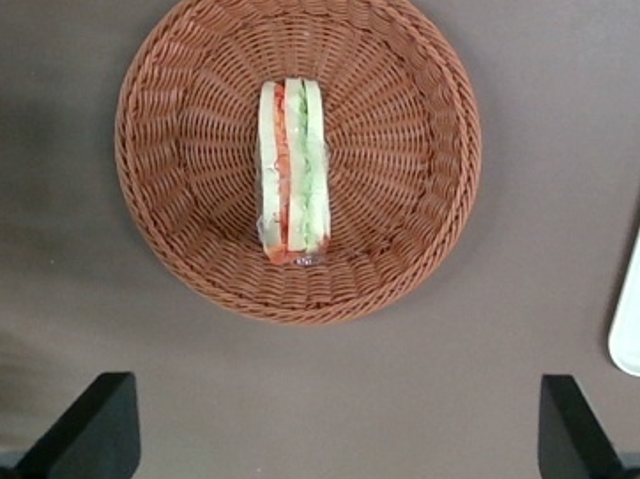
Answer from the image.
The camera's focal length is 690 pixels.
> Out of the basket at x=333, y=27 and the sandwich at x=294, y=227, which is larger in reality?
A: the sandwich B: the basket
B: the basket
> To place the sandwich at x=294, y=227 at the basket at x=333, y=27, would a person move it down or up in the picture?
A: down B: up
B: up
